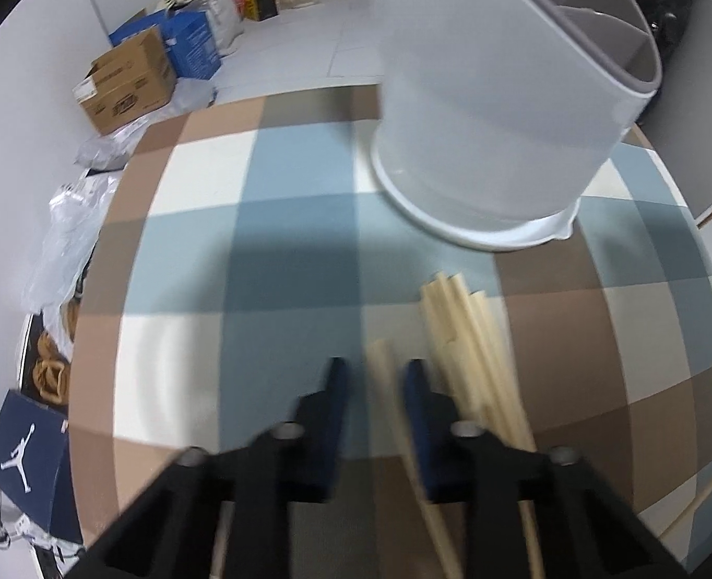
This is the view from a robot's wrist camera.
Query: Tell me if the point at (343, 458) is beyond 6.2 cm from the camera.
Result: Yes.
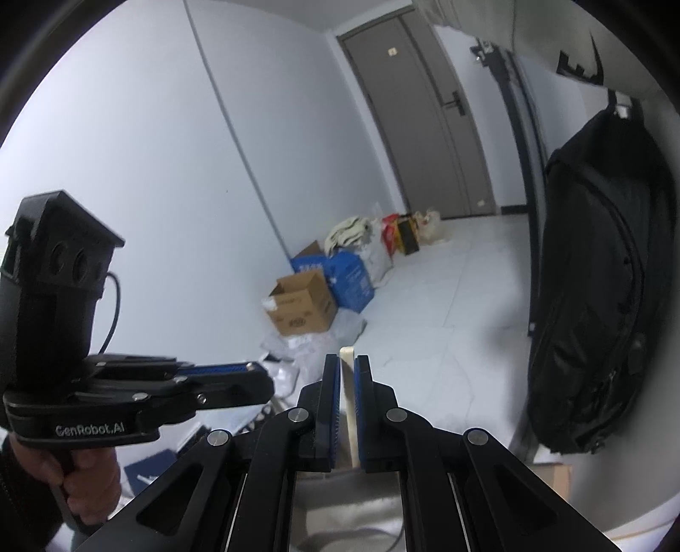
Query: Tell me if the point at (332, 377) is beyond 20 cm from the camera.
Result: No.
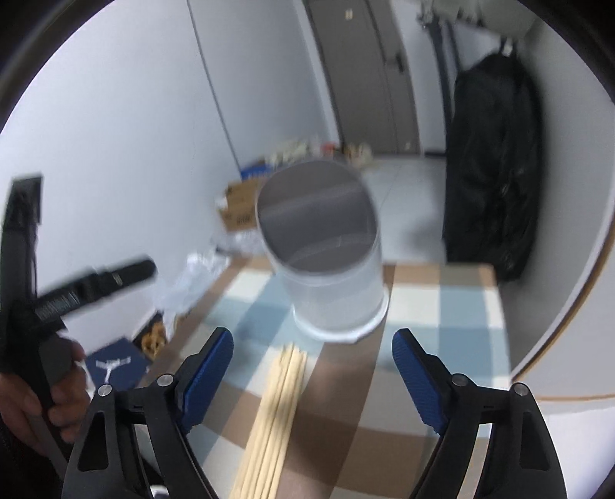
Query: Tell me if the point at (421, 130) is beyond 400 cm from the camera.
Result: No.
